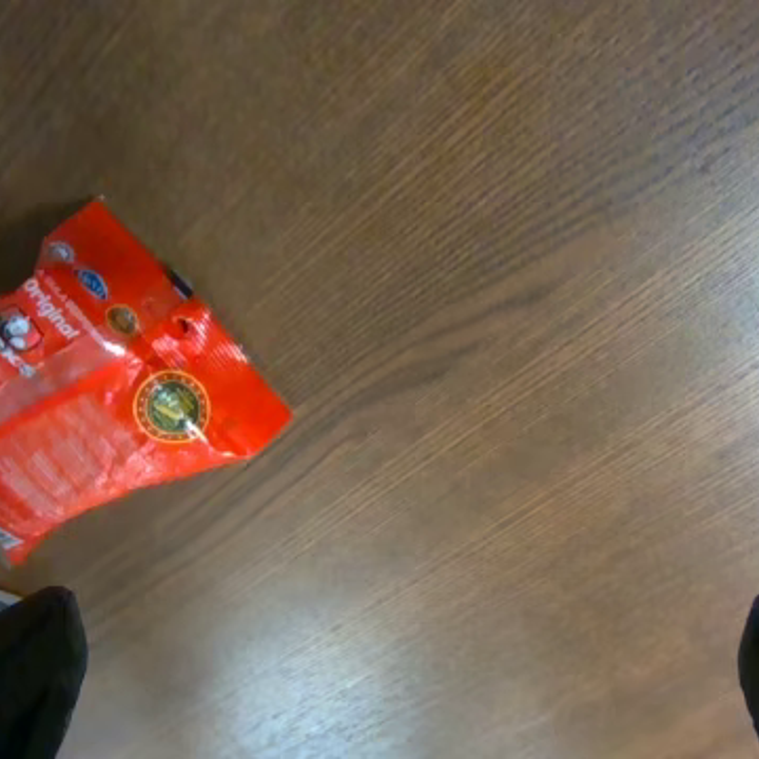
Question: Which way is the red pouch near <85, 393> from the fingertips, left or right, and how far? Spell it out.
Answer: left five inches

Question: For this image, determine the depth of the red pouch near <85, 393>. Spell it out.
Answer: ten inches

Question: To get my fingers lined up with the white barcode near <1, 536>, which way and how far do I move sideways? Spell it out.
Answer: left seven inches

